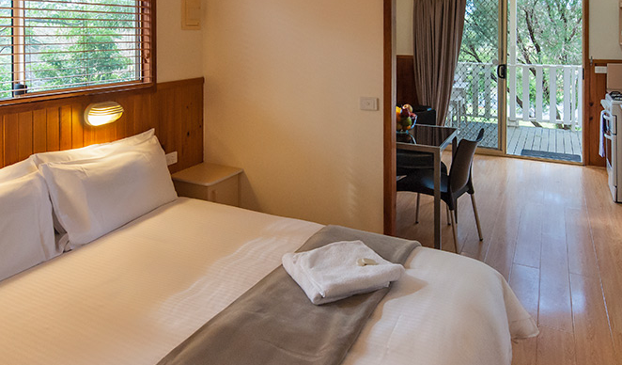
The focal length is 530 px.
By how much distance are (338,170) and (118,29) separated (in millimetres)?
1598

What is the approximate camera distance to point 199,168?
3.76m

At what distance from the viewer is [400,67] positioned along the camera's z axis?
6.95m

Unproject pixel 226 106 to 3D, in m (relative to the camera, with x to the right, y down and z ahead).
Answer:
(-0.60, -0.54, 3.77)

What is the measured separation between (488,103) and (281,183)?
13.4ft

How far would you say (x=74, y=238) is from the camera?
248 cm

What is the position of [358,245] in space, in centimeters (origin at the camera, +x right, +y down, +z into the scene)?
(20, 27, 223)

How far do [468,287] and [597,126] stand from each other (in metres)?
4.95

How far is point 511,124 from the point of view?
749 centimetres

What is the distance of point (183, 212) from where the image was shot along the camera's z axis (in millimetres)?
2916

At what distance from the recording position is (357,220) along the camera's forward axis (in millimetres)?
3470

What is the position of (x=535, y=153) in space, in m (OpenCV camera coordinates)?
(2.90, -0.37, 6.73)

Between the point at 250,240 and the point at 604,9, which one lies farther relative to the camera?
the point at 604,9

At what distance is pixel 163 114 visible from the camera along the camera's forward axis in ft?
11.4

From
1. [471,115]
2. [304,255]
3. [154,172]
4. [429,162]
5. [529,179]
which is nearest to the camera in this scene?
[304,255]

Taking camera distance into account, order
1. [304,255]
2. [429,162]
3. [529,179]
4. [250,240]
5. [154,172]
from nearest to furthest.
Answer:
[304,255] → [250,240] → [154,172] → [429,162] → [529,179]

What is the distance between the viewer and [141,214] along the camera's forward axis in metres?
2.84

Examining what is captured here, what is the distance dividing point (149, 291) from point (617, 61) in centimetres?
574

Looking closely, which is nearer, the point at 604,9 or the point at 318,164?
the point at 318,164

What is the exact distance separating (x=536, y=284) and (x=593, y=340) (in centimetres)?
64

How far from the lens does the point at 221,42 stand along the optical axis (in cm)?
369

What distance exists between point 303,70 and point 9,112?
1.71 metres
